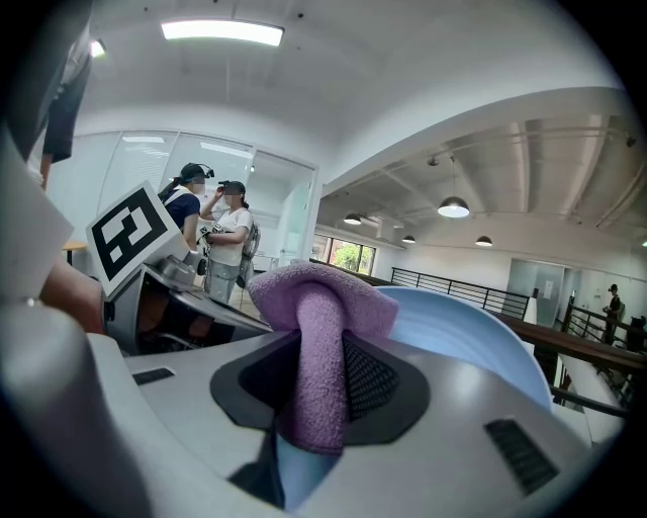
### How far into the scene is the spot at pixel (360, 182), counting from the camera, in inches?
About 167.5in from the camera.

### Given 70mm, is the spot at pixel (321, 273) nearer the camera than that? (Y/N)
N

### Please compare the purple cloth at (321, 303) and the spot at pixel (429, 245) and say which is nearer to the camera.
Going with the purple cloth at (321, 303).

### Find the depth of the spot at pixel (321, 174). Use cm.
The camera is 228.5cm from the spot at pixel (321, 174).

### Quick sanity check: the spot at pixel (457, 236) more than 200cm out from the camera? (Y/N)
Y

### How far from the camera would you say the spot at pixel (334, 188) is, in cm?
Maybe 238.5cm.

